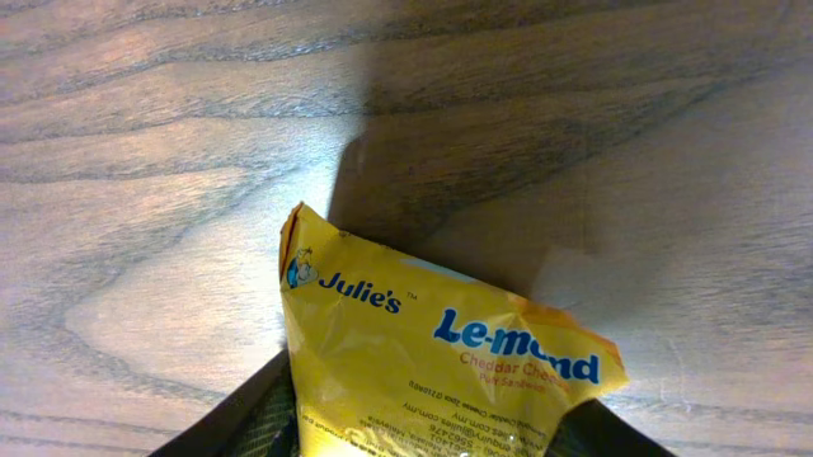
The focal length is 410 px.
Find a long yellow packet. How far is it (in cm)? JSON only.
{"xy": [445, 368], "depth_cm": 7.0}
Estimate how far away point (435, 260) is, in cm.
9.2
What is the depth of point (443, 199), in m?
0.085
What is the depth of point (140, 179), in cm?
9.7
